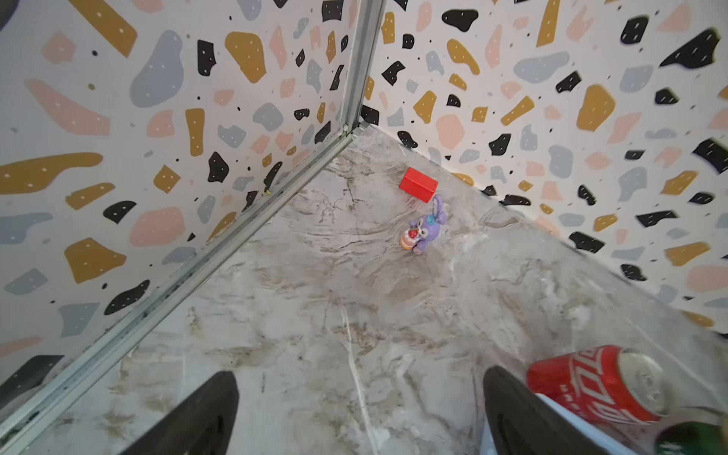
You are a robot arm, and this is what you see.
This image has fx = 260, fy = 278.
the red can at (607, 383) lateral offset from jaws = Right by 23 centimetres.
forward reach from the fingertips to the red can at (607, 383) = 9 centimetres.
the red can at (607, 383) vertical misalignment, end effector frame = Down by 13 centimetres.
